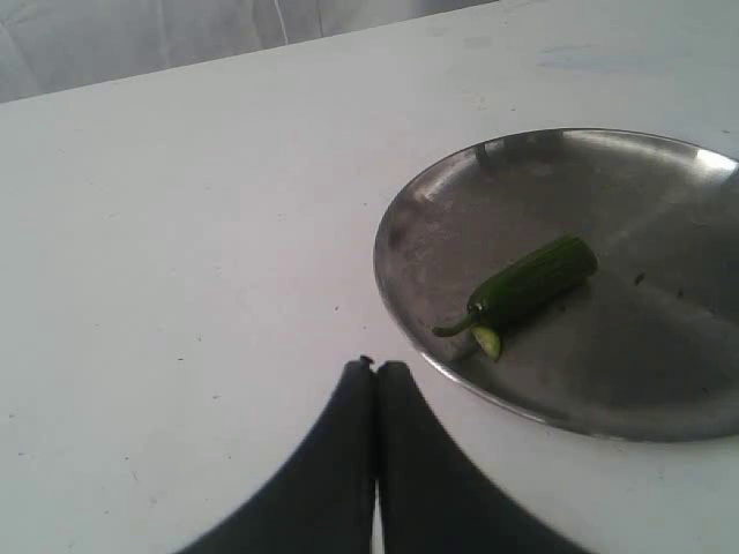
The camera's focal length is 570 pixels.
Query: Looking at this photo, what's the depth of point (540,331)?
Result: about 11.9 inches
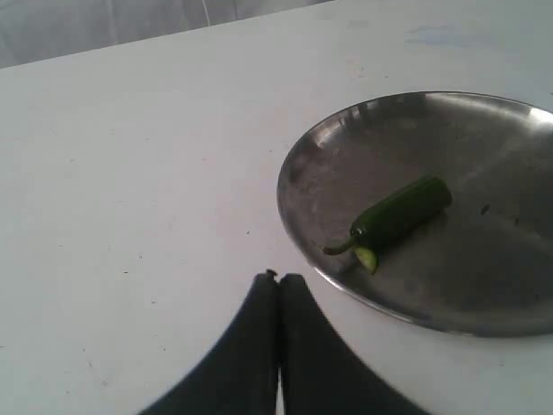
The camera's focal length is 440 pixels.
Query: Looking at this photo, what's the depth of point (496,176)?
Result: about 13.7 inches
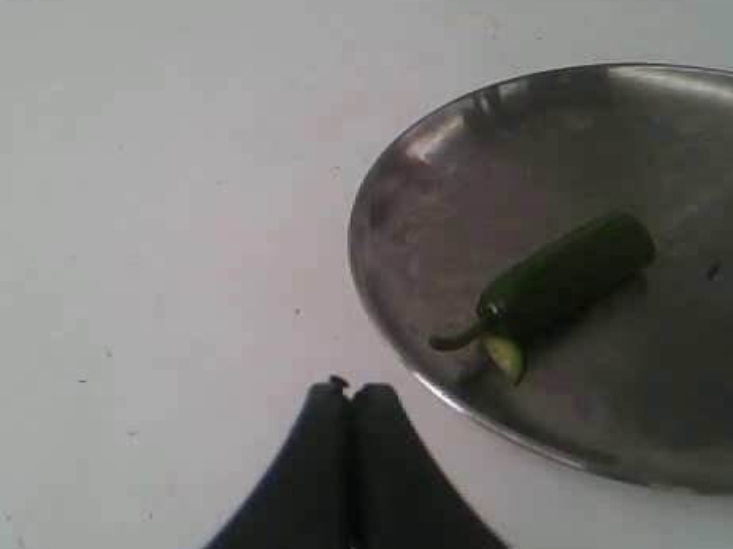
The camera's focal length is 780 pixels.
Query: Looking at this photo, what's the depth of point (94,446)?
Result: about 11.4 inches
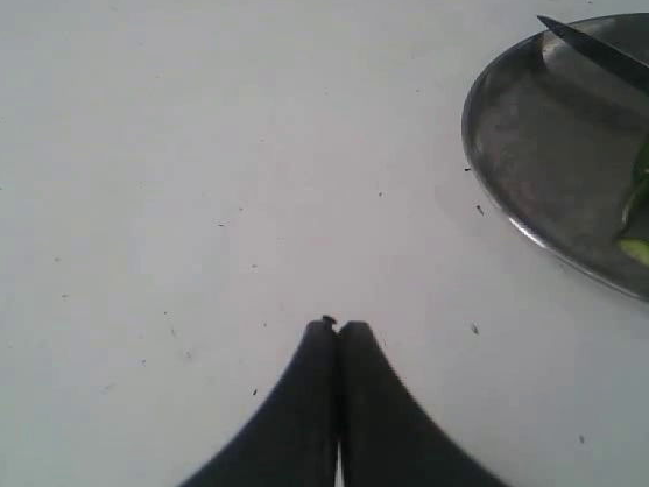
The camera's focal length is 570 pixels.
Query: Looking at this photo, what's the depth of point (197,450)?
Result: about 9.1 inches
